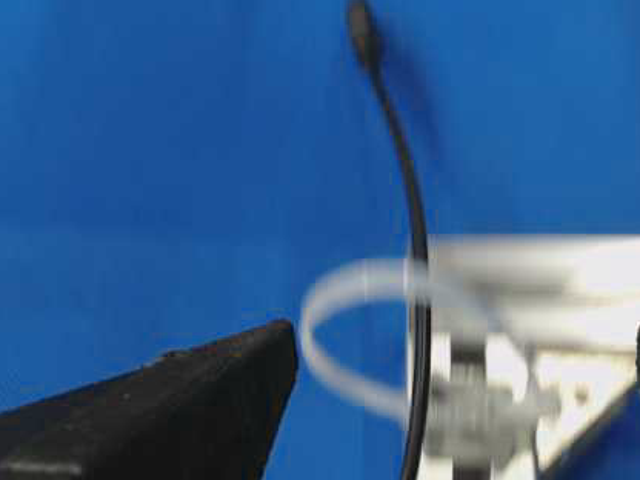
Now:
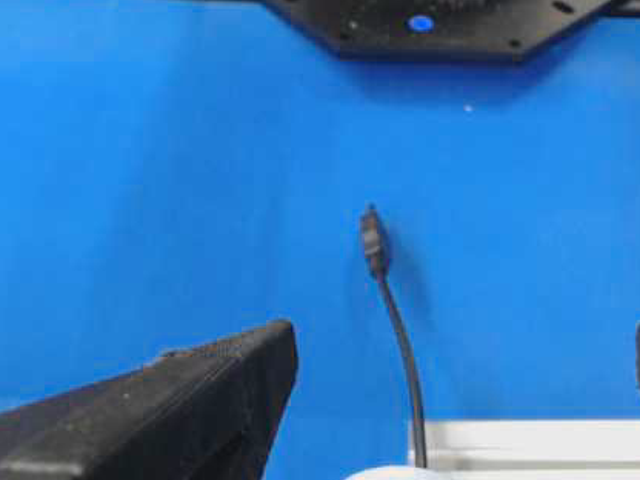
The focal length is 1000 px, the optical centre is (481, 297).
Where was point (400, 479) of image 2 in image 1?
[396, 293]
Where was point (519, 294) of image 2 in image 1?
[541, 100]
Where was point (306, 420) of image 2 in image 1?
[276, 244]
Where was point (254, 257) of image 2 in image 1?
[212, 48]
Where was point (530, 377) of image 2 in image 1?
[555, 198]
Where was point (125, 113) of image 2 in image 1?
out of view
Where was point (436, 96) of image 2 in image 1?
out of view
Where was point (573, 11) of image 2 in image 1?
out of view
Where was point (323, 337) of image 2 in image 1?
[298, 145]
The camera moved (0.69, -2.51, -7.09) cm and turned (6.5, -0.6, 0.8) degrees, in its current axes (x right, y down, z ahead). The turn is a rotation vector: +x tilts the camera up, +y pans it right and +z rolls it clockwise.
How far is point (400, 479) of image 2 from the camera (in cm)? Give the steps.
Same point in image 1: (396, 293)
Lens distortion: small
With the camera's turn undone = (396, 293) rotated by (-6.5, 0.6, -0.8) degrees = (407, 408)
Shift in y = 408 − 479 = -71 px
Pixels from centre = 408 − 297 = 111 px
Depth = (focal length × move down − pixels from centre × move ahead) ÷ shift = (1000 × (-2.51) − 111 × (-7.09)) ÷ (-71) = (-2510 − (-786.99)) ÷ (-71) = -1723.01 ÷ (-71) = 24.3 cm
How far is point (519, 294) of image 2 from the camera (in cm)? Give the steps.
Same point in image 1: (541, 100)
Lens distortion: small
With the camera's turn undone = (541, 100) rotated by (-6.5, 0.6, -0.8) degrees = (549, 215)
Shift in y = 215 − 294 = -79 px
Pixels from centre = 215 − 297 = -82 px
Depth = (focal length × move down − pixels from centre × move ahead) ÷ shift = (1000 × (-2.51) − (-82) × (-7.09)) ÷ (-79) = (-2510 − 581.38) ÷ (-79) = -3091.38 ÷ (-79) = 39.1 cm
